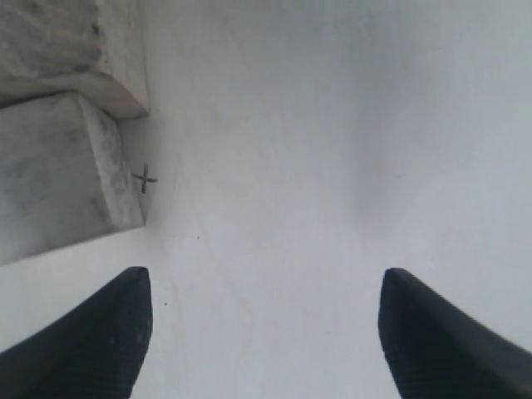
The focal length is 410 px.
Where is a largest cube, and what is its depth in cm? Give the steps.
Location: (69, 193)
Endpoints: (34, 100), (72, 243)
Size in pixels = sqrt((72 - 34)^2 + (243 - 100)^2) = 148 px
Real size ≈ 3.8 cm
Distance from the camera = focal length * real size / size in pixels = 410 * 3.8 / 148 = 10.5 cm
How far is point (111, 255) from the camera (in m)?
0.143
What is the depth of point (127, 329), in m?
0.100
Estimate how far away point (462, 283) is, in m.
0.148
